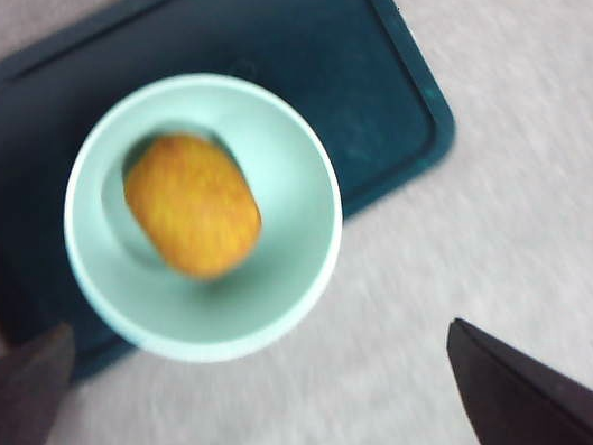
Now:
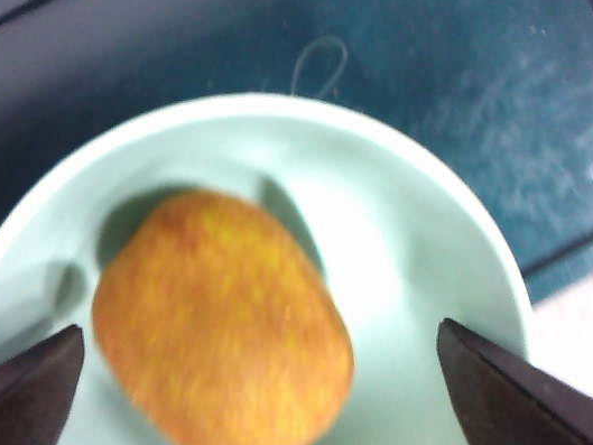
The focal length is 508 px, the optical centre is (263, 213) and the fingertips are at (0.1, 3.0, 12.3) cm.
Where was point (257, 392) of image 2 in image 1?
[210, 224]
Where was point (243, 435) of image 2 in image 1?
[204, 245]
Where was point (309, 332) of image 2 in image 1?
[236, 195]
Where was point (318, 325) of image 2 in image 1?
[241, 194]
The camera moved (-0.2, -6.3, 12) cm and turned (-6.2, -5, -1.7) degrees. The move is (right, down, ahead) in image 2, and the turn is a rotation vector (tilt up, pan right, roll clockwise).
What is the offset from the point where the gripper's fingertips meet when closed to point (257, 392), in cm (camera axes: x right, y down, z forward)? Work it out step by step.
Match in image 1: (210, 224)
Lens distortion: small
Without the rotation = (210, 224) rotated by (6.2, 5, 1.7) degrees = (255, 168)
Parallax in y = 168 - 392 = -224 px
Pixels from centre = 168 - 213 = -45 px
Depth = (focal length × move down - pixels from centre × move ahead) / parallax = (508 × (-6.3) - (-45) × 12) / (-224) = (-3200.4 - (-540)) / (-224) = -2660.4 / (-224) = 11.9 cm
Right of the camera = (x - centre x) × depth / focal length = (257 - 263) × 11.9 / 508 = -0.1 cm
Down from the camera = (y - centre y) × depth / focal length = (392 - 213) × 11.9 / 508 = 4.2 cm
Offset = (right, down, depth) - fingertips = (-0.1, 4.2, 11.9) - (0.1, 3.0, 12.3) = (-0.2, 1.2, -0.4) cm
Between the fingers? maybe
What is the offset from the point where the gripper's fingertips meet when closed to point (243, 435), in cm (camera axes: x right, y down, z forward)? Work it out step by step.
Match in image 1: (204, 245)
Lens distortion: small
Without the rotation = (204, 245) rotated by (6.2, 5, 1.7) degrees = (249, 189)
Parallax in y = 189 - 435 = -246 px
Pixels from centre = 189 - 213 = -24 px
Depth = (focal length × move down - pixels from centre × move ahead) / parallax = (508 × (-6.3) - (-24) × 12) / (-246) = (-3200.4 - (-288)) / (-246) = -2912.4 / (-246) = 11.8 cm
Right of the camera = (x - centre x) × depth / focal length = (243 - 263) × 11.8 / 508 = -0.5 cm
Down from the camera = (y - centre y) × depth / focal length = (435 - 213) × 11.8 / 508 = 5.2 cm
Offset = (right, down, depth) - fingertips = (-0.5, 5.2, 11.8) - (0.1, 3.0, 12.3) = (-0.6, 2.2, -0.5) cm
Between the fingers? no
